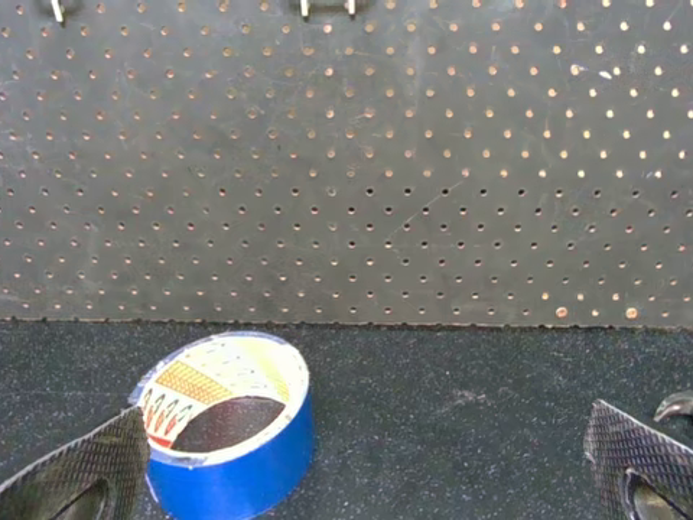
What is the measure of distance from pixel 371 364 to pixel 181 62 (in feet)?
0.77

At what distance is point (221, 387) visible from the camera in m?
0.30

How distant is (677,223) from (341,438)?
26.5 cm

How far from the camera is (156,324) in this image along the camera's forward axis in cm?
37.5

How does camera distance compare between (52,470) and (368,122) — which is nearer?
(52,470)

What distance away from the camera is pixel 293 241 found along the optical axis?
34.2 centimetres

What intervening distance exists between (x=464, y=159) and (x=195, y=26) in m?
0.19

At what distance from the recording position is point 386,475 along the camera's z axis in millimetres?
251

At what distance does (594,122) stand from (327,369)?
0.778ft

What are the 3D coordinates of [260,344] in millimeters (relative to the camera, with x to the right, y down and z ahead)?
(-49, 49, 276)

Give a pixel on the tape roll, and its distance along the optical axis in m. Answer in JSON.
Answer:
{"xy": [227, 423], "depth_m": 0.287}

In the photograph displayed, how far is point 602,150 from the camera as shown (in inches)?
11.79

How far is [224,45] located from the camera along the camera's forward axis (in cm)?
29.9

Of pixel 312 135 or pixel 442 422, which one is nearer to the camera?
pixel 442 422

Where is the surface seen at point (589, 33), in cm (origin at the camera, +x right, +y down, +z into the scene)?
(14.6, -13.5, 27.6)

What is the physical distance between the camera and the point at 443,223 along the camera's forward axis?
12.85 inches

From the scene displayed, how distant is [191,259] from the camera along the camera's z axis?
1.163ft

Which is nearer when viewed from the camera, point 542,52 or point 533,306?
point 542,52
